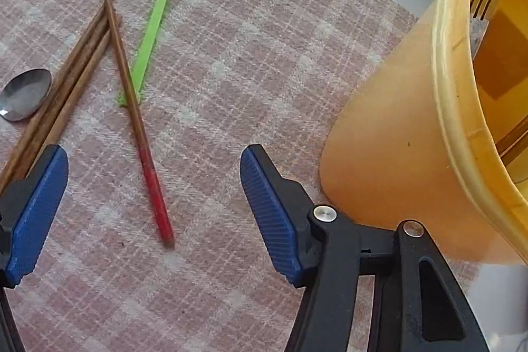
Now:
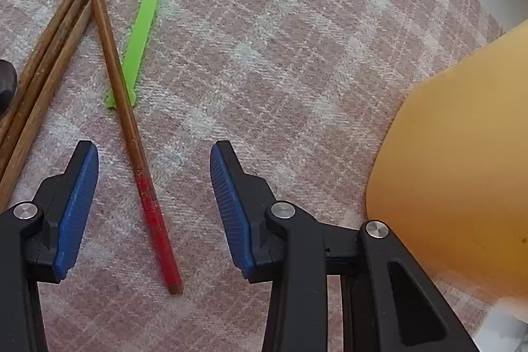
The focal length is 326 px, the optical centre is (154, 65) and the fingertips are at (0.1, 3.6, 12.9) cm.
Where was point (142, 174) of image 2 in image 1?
[144, 152]
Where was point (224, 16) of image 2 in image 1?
[205, 42]
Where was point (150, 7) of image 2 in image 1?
[151, 36]
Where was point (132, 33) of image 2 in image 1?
[138, 54]
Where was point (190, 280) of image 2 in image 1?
[181, 237]
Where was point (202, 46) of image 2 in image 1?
[188, 63]
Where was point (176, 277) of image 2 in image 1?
[169, 234]
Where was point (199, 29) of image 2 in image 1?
[186, 51]
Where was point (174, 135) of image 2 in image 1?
[168, 124]
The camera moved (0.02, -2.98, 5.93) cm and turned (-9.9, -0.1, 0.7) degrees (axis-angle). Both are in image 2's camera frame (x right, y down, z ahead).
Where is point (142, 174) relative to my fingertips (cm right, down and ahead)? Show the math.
Match in image 1: (144, 152)
Lens distortion: small
With the camera's turn undone = (144, 152) rotated by (9.9, 0.1, -0.7) degrees = (146, 94)
Shift in y = 94 - 174 = -80 px
Pixels from centre = 94 - 65 = 29 px
Depth = (focal length * move down - pixels from centre * move ahead) / shift = (326 * (-2.98) - 29 * 5.93) / (-80) = (-971.48 - 171.97) / (-80) = -1143.45 / (-80) = 14.3 cm
Right of the camera: about -0.6 cm
Down from the camera: about 4.9 cm
Offset = (right, down, depth) - fingertips = (-0.6, 4.9, 14.3) - (0.1, 3.6, 12.9) = (-0.7, 1.3, 1.4) cm
If I closed now, would that point be between the fingertips? maybe
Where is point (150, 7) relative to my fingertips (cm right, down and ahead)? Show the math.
Match in image 1: (151, 36)
Lens distortion: small
With the camera's turn undone = (151, 36) rotated by (9.9, 0.1, -0.7) degrees = (151, -22)
Shift in y = -22 - 7 = -29 px
Pixels from centre = -22 - 65 = -87 px
Depth = (focal length * move down - pixels from centre * move ahead) / shift = (326 * (-2.98) - (-87) * 5.93) / (-29) = (-971.48 - (-515.91)) / (-29) = -455.57 / (-29) = 15.7 cm
Right of the camera = (x - centre x) * depth / focal length = (150 - 154) * 15.7 / 326 = -0.2 cm
Down from the camera = (y - centre y) * depth / focal length = (7 - 65) * 15.7 / 326 = -2.8 cm
Offset = (right, down, depth) - fingertips = (-0.2, -2.8, 15.7) - (0.1, 3.6, 12.9) = (-0.3, -6.4, 2.8) cm
If I closed now, would that point be between the fingertips? no
